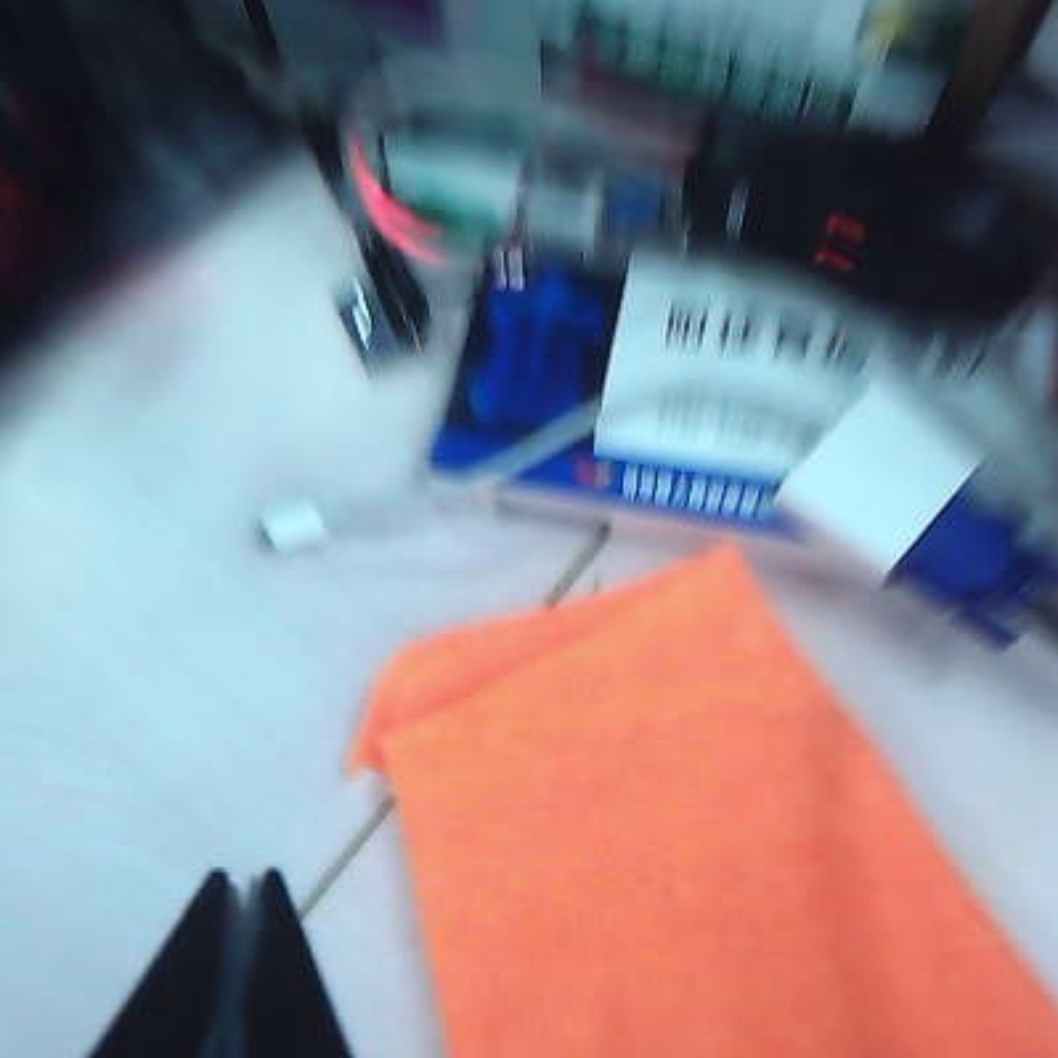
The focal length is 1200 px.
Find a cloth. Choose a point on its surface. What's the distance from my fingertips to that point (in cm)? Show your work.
Where the fingertips would meet: pixel (241, 887), depth: about 9.6 cm
Cloth: pixel (672, 857), depth: about 33.7 cm
Ahead = object depth - fingertip depth = 33.7 - 9.6 = 24.1 cm
Right of the fingertips: about 9.7 cm
Down from the fingertips: about 8.6 cm
Distance = sqrt(ahead^2 + right^2 + down^2) = sqrt(24.1^2 + 9.7^2 + 8.6^2) = 27.4 cm
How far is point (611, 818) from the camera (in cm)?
34.5
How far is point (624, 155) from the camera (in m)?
0.453
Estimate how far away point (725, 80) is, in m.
0.425
